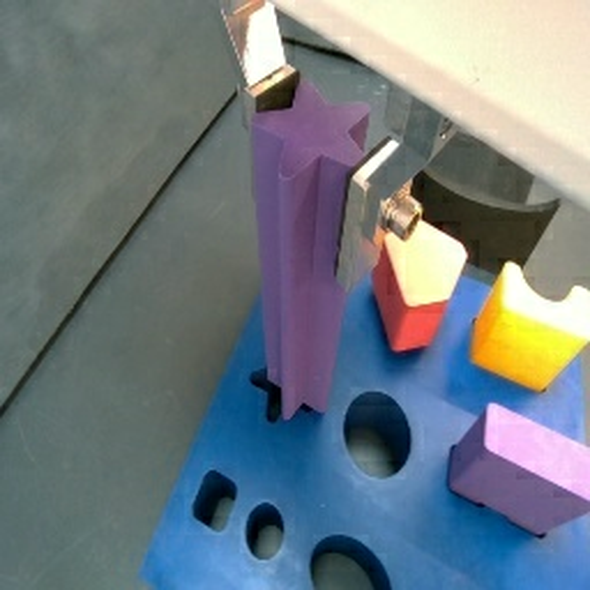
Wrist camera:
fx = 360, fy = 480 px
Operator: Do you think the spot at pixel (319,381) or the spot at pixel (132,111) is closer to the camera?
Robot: Looks like the spot at pixel (319,381).
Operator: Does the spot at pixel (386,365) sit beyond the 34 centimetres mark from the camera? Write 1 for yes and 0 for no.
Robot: 0
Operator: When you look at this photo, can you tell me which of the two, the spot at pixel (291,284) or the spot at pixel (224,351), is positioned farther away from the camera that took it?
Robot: Farther: the spot at pixel (224,351)
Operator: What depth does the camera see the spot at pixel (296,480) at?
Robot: It's 21.8 centimetres away.
